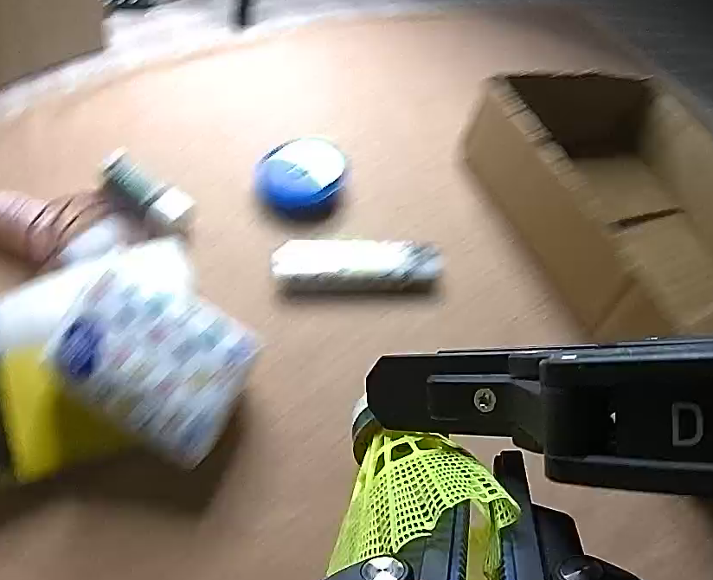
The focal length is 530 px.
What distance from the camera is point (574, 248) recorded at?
246 mm

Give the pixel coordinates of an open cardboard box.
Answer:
(581,168)

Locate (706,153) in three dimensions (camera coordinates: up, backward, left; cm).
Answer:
(10.2, -30.5, -24.0)

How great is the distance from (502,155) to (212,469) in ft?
0.713

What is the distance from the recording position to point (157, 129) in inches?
11.87

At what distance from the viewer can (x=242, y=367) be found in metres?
0.196

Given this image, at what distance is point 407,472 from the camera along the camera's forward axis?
0.350 feet

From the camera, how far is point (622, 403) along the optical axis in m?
0.055

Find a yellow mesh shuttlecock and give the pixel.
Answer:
[404,480]

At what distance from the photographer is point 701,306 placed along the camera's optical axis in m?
0.282

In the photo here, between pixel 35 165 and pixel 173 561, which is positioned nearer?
pixel 173 561

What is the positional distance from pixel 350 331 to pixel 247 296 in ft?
0.166

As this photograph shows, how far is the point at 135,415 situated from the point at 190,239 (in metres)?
0.108

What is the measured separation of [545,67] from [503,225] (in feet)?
0.749

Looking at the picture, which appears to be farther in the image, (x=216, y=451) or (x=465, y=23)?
(x=465, y=23)

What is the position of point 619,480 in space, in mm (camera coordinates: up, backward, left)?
(-23, -54, -31)

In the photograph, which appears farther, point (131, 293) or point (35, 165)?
point (35, 165)

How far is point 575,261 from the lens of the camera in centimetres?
24.8

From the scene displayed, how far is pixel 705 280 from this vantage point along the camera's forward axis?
29.7 cm
